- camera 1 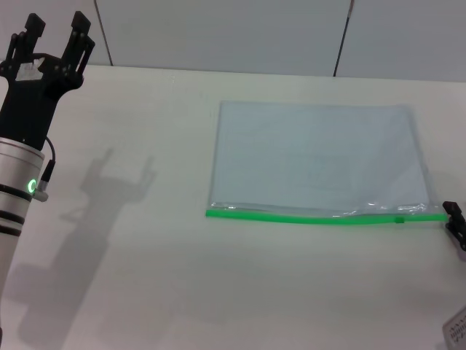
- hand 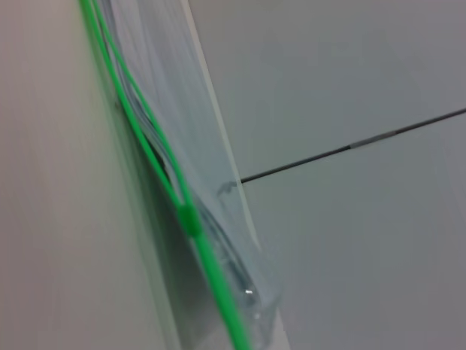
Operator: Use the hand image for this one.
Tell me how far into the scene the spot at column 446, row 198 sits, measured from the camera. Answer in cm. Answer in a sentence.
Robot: By my estimate, the spot at column 446, row 198 is 42.5 centimeters from the camera.
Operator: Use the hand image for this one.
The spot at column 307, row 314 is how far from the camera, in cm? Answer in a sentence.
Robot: The photo places the spot at column 307, row 314 at a depth of 43.5 centimeters.
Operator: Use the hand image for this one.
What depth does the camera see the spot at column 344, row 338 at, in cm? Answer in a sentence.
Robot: In camera coordinates, the spot at column 344, row 338 has a depth of 42.7 centimeters.
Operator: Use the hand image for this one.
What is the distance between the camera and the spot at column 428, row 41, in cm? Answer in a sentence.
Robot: The estimated depth of the spot at column 428, row 41 from the camera is 44.6 centimeters.
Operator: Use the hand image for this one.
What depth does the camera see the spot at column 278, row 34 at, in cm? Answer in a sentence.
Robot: By my estimate, the spot at column 278, row 34 is 47.4 centimeters from the camera.
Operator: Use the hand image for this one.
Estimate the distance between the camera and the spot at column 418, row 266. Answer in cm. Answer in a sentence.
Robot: Measured from the camera, the spot at column 418, row 266 is 42.2 centimeters away.
